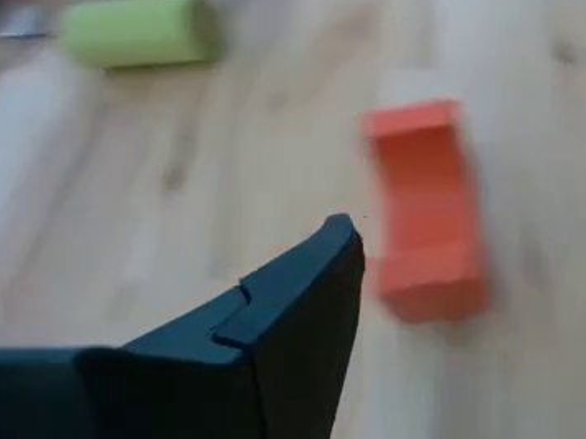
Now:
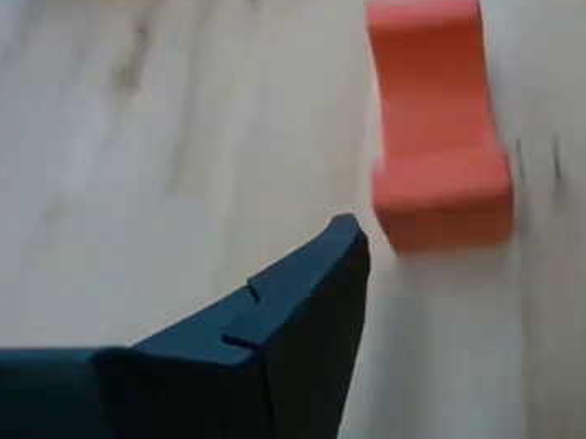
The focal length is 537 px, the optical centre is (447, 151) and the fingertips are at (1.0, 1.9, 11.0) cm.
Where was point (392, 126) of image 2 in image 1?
[391, 222]
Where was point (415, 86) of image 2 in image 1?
[408, 187]
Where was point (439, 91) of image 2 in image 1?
[428, 190]
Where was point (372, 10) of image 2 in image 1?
[367, 125]
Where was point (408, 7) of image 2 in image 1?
[396, 121]
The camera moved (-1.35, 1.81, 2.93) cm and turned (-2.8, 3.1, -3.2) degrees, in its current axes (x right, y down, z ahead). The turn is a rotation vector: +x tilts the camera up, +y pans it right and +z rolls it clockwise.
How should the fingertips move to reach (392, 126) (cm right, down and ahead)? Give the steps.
Same point in image 1: (391, 222)
Lens distortion: small
Without the rotation = (391, 222) rotated by (2.8, -3.1, 3.2) degrees = (359, 192)
Parallax in y = 192 - 126 = 66 px
Pixels from centre = 192 - 151 = 41 px
Depth = (focal length * move down - pixels from centre * move ahead) / parallax = (537 * 1.81 - 41 * 2.93) / 66 = (971.97 - 120.13) / 66 = 851.84 / 66 = 12.9 cm
Right of the camera = (x - centre x) * depth / focal length = (392 - 447) * 12.9 / 537 = -1.3 cm
Down from the camera = (y - centre y) * depth / focal length = (126 - 151) * 12.9 / 537 = -0.6 cm
Offset = (right, down, depth) - fingertips = (-1.3, -0.6, 12.9) - (1.0, 1.9, 11.0) = (-2.3, -2.5, 1.9) cm
Between the fingers? no
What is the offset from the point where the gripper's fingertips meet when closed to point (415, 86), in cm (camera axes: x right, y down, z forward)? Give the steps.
Same point in image 1: (408, 187)
Lens distortion: small
Without the rotation = (408, 187) rotated by (2.8, -3.1, 3.2) degrees = (378, 158)
Parallax in y = 158 - 86 = 72 px
Pixels from centre = 158 - 151 = 7 px
Depth = (focal length * move down - pixels from centre * move ahead) / parallax = (537 * 1.81 - 7 * 2.93) / 72 = (971.97 - 20.51) / 72 = 951.46 / 72 = 13.2 cm
Right of the camera = (x - centre x) * depth / focal length = (415 - 447) * 13.2 / 537 = -0.8 cm
Down from the camera = (y - centre y) * depth / focal length = (86 - 151) * 13.2 / 537 = -1.6 cm
Offset = (right, down, depth) - fingertips = (-0.8, -1.6, 13.2) - (1.0, 1.9, 11.0) = (-1.8, -3.5, 2.2) cm
Between the fingers? no
